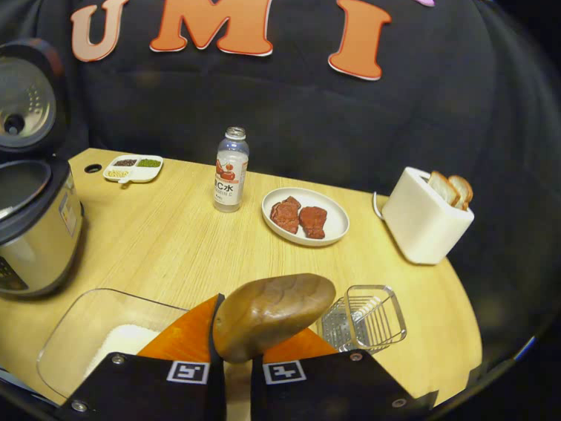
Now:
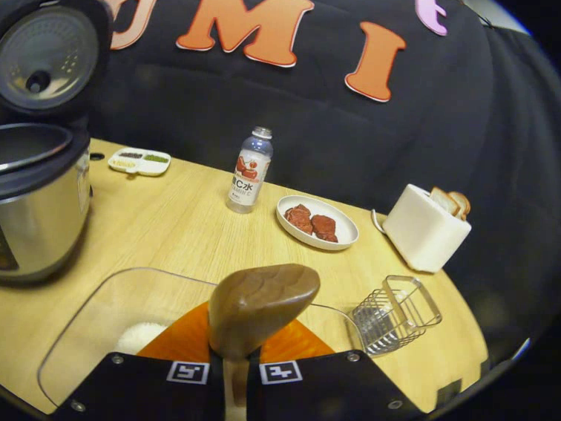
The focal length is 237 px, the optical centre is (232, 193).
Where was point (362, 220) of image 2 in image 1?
[359, 207]
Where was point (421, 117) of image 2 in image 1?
[418, 93]
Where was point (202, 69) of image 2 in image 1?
[179, 69]
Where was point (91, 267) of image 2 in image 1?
[88, 278]
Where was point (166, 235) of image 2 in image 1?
[153, 241]
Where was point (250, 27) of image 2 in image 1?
[219, 20]
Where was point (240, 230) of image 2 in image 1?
[224, 231]
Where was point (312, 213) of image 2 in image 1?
[301, 205]
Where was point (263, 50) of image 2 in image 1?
[237, 42]
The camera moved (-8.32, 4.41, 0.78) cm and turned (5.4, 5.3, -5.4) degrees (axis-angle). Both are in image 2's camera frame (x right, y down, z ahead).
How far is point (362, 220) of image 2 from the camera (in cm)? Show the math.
Match in image 1: (359, 207)
Lens distortion: too large to triangulate
Depth by eye ≈ 60.9 cm
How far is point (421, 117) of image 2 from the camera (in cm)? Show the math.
Match in image 1: (418, 93)
Lens distortion: too large to triangulate
Depth by eye ≈ 56.2 cm
